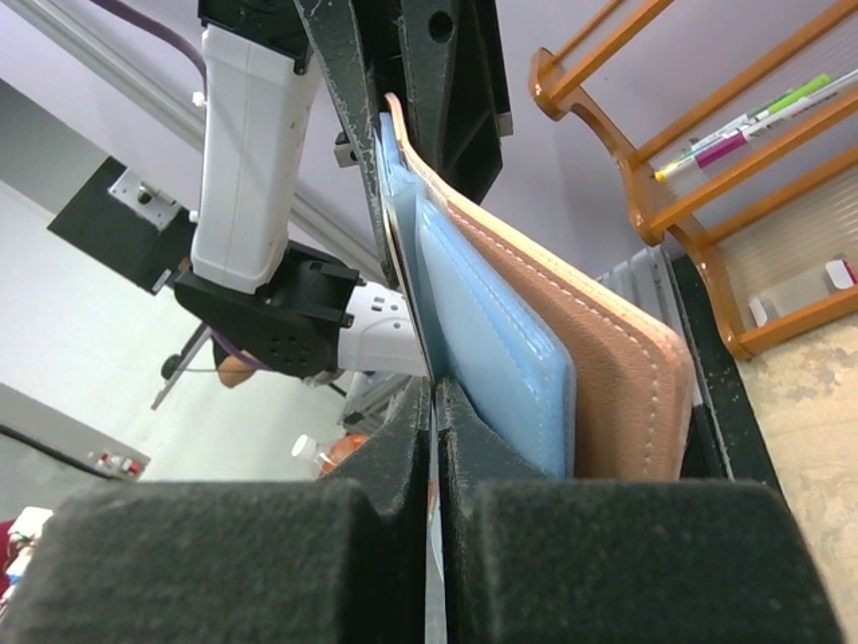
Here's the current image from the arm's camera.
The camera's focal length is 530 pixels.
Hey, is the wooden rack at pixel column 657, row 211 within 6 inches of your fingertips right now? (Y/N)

N

